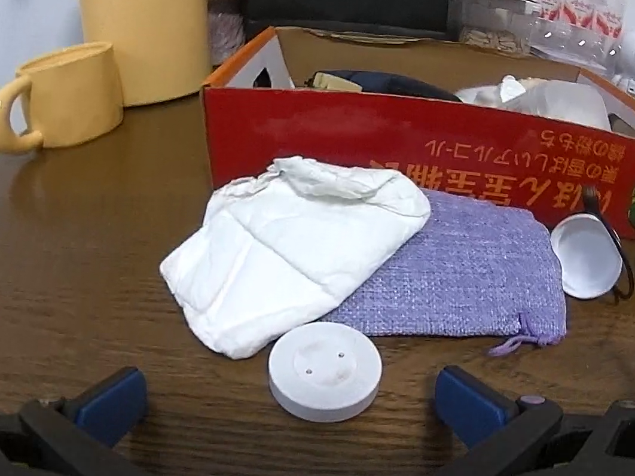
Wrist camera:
Query: With pixel x increasing to the right, is the image centre's x minus the yellow mug's x-coordinate negative or positive? Format: JSON
Result: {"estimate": "positive"}
Query: To fix the centring error on the yellow mug, should the camera be rotated right or left? Format: JSON
Result: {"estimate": "left"}
